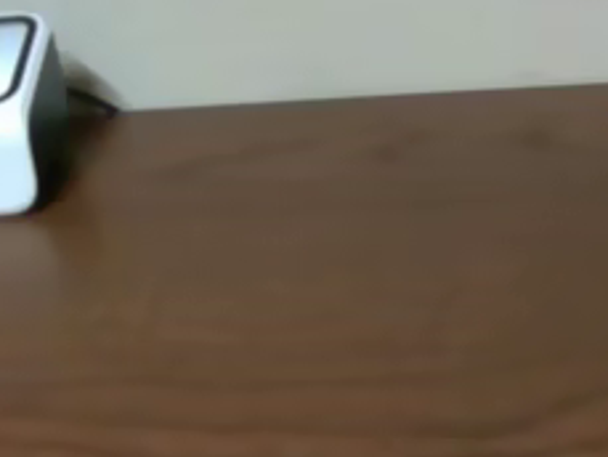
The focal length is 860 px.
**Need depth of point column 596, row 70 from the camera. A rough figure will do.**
In this image, the depth of point column 596, row 70 is roughly 59 centimetres.

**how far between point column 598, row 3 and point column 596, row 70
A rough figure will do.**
Straight-line distance, point column 598, row 3 to point column 596, row 70: 5 centimetres.

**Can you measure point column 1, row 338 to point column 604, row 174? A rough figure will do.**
The Euclidean distance from point column 1, row 338 to point column 604, row 174 measures 33 centimetres.

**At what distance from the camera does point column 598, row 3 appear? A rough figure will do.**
The scene depth at point column 598, row 3 is 56 centimetres.

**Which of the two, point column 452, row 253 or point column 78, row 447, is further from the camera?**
From the camera's viewpoint, the farther of point column 452, row 253 and point column 78, row 447 is point column 452, row 253.

